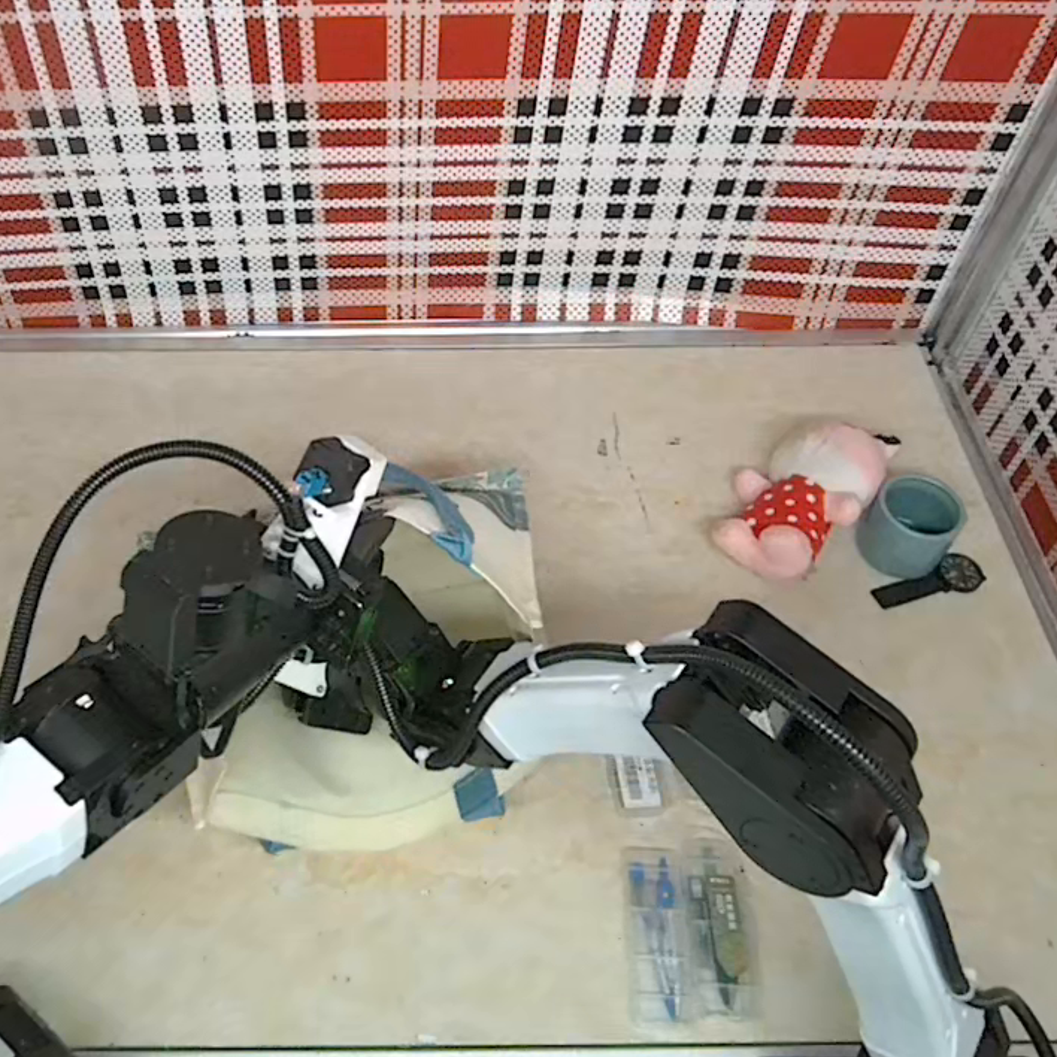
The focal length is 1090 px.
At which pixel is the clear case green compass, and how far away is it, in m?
(718, 898), 0.832 m
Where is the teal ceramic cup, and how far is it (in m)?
(911, 521), 1.038 m
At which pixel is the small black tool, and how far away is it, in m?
(957, 574), 1.031 m
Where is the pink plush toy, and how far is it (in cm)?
(815, 479), 102.0 cm
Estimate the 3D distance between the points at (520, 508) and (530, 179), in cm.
39.3
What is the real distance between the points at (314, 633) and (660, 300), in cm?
77.5
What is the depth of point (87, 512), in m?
0.620
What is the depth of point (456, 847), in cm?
86.1
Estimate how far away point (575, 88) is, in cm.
105.0
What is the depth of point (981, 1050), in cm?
64.0
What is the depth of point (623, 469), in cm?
111.9
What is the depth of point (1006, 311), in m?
1.167
